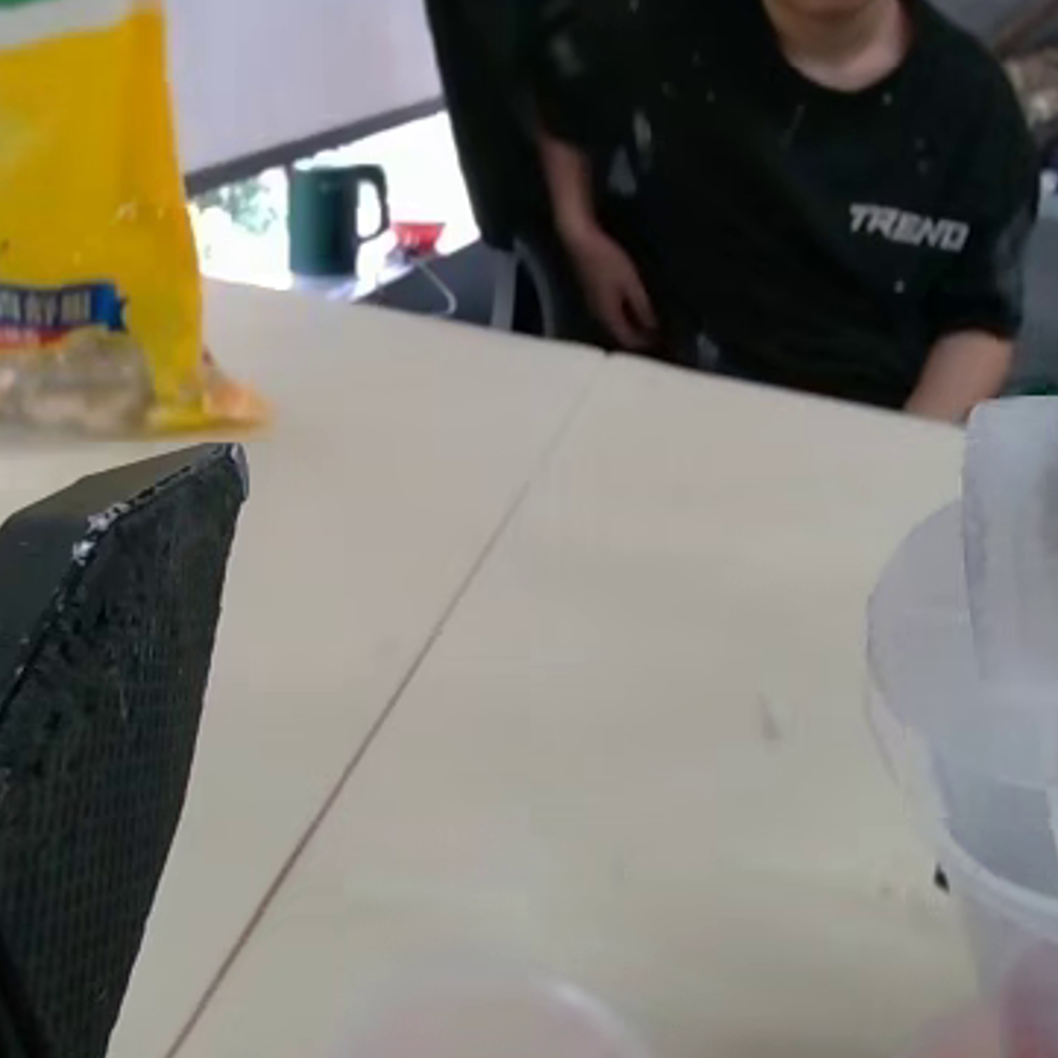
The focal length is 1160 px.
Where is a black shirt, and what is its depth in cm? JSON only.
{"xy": [839, 191], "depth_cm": 105.0}
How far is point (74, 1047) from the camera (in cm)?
6.7
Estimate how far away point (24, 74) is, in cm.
51.4
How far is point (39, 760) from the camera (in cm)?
6.4
